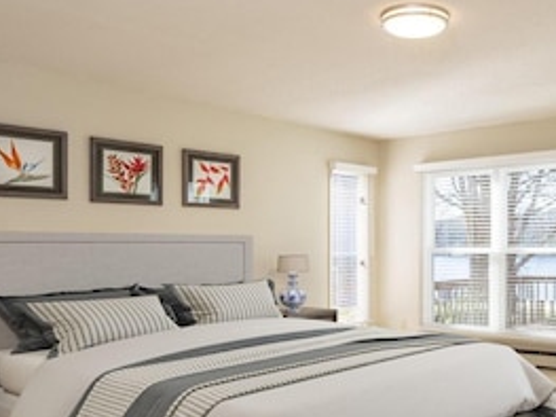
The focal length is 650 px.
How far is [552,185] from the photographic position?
19.3 feet

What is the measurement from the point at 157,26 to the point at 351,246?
3674 millimetres

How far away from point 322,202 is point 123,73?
2.41 metres

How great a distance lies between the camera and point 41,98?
4874 mm

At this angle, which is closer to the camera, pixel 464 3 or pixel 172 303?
pixel 464 3

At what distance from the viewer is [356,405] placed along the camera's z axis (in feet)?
8.56

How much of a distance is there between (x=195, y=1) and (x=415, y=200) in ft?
13.3

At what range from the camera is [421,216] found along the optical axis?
683 cm

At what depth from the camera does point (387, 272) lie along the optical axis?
712cm

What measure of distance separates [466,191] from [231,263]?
101 inches

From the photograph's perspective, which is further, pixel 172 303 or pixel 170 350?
pixel 172 303

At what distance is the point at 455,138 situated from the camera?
6609 millimetres

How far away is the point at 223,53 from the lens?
14.0ft

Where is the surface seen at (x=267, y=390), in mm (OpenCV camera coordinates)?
(-38, 753, 2668)

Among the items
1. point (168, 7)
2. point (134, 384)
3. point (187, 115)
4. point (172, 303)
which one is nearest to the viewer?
point (134, 384)

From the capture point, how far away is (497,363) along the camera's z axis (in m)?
3.53

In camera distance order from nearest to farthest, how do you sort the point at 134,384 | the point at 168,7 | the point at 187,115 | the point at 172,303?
the point at 134,384 < the point at 168,7 < the point at 172,303 < the point at 187,115

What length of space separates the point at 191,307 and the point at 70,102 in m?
1.64

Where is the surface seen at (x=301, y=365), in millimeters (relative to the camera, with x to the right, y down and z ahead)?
(120, 769, 3153)

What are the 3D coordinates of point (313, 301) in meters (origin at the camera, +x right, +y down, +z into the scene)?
(0.38, 0.94, 6.49)

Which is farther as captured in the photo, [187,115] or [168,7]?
[187,115]

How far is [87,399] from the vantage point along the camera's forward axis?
3.09 meters

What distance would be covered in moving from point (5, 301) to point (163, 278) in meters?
1.17
